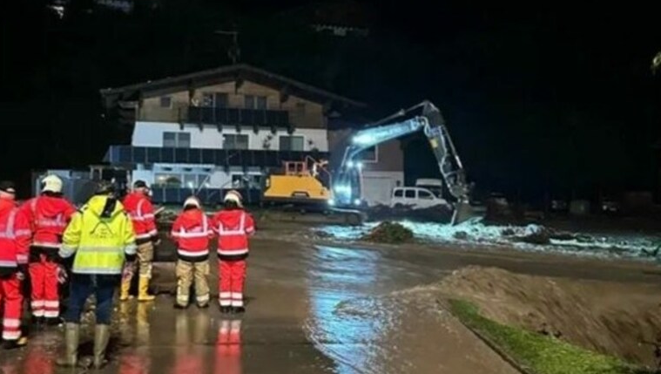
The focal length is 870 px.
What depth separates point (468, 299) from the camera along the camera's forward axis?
1484cm

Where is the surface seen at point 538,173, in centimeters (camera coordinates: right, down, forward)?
(1470, -92, 6135)

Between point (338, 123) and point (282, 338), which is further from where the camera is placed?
point (338, 123)

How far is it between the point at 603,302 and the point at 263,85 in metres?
38.4

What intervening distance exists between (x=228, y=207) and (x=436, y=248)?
14.9 m

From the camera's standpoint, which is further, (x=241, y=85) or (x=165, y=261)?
(x=241, y=85)

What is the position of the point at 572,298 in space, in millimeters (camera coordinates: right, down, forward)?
(4941, 2275, 17725)

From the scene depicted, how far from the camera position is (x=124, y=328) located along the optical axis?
36.3 feet

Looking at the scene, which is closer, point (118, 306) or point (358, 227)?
point (118, 306)

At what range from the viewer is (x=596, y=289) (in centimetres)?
1904

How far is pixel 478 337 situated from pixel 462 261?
41.4ft

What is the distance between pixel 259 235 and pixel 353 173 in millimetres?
10512

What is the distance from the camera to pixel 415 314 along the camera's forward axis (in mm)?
12583

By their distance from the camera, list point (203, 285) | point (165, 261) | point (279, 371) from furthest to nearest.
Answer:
1. point (165, 261)
2. point (203, 285)
3. point (279, 371)

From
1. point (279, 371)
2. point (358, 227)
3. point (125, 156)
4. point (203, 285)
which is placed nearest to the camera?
point (279, 371)

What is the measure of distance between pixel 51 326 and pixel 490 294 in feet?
27.5

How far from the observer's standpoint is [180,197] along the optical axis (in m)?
49.5

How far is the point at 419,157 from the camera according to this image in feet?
207

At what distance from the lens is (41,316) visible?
1089 cm

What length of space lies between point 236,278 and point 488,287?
6012mm

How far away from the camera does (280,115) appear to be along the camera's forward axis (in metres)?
53.5

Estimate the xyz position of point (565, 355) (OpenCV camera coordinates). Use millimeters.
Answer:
(2893, 2068, 10684)

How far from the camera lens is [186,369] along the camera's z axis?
8.93 metres
